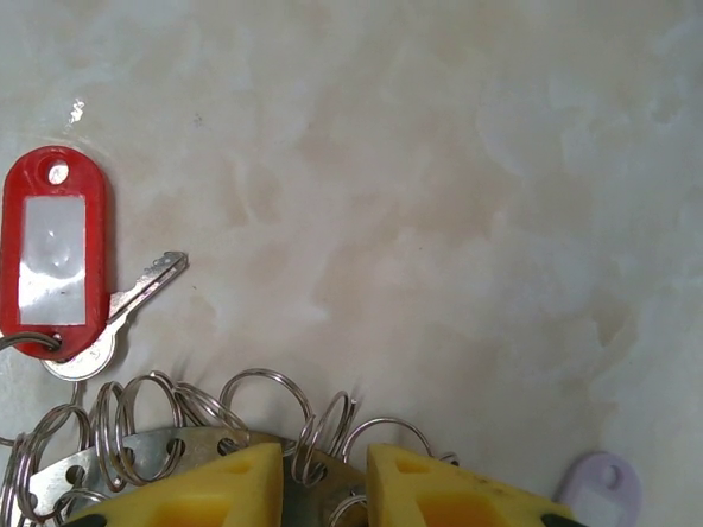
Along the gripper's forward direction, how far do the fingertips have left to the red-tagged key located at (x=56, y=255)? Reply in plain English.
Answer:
Counting only the direction the gripper points, the red-tagged key located at (x=56, y=255) is ahead of the jaw tips by 3.2cm.
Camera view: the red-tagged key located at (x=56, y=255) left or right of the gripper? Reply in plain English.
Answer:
To center on the red-tagged key located at (x=56, y=255), the arm must translate left.
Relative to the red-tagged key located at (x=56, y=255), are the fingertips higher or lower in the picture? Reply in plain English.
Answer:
In the picture, the fingertips appear lower than the red-tagged key located at (x=56, y=255).
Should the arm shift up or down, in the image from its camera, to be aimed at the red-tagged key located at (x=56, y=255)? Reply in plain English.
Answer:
To point straight at the red-tagged key located at (x=56, y=255), the robot's hand shifts in its camera picture up.
